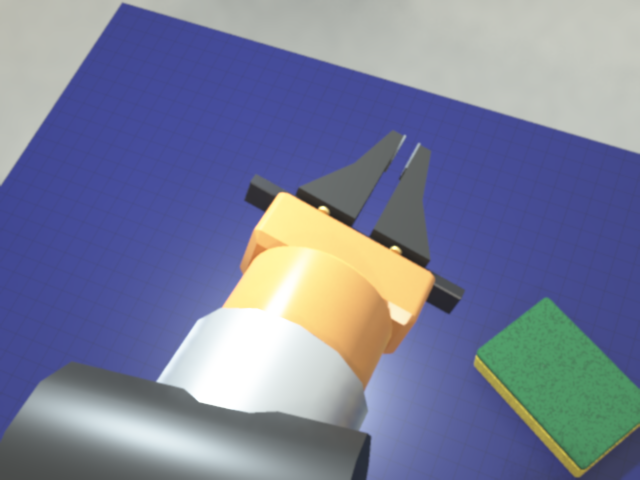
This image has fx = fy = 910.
camera-to-spot at pixel <468, 38> minus camera-to-sponge at <561, 386>?
A: 35.1 centimetres
B: 20.3 centimetres
C: 104.1 centimetres
D: 60.4 centimetres
Answer: C
camera-to-spot at pixel <603, 417> minus camera-to-spot at pixel <248, 413>?
A: 13.6 centimetres
B: 27.8 centimetres
C: 39.7 centimetres
D: 19.5 centimetres
Answer: B
camera-to-spot at pixel <605, 61> minus camera-to-spot at pixel <145, 417>?
A: 233.3 centimetres
B: 72.4 centimetres
C: 130.0 centimetres
D: 40.3 centimetres
Answer: C
How far does the camera sit from the spot at pixel <359, 222>?
A: 104.3 centimetres
B: 66.9 centimetres
C: 253.5 centimetres
D: 162.6 centimetres
Answer: B
please estimate depth for the spot at pixel <273, 109>
A: 72.1 centimetres
B: 157.0 centimetres
Answer: A
How far does the sponge at <561, 386> sit from the spot at pixel <603, 417>?
A: 5.0 centimetres
B: 1.9 centimetres
C: 3.1 centimetres
Answer: C
What's the distance between the spot at pixel <359, 222> and the spot at pixel <248, 413>?
A: 39.1 centimetres
B: 18.2 centimetres
C: 8.5 centimetres
Answer: A
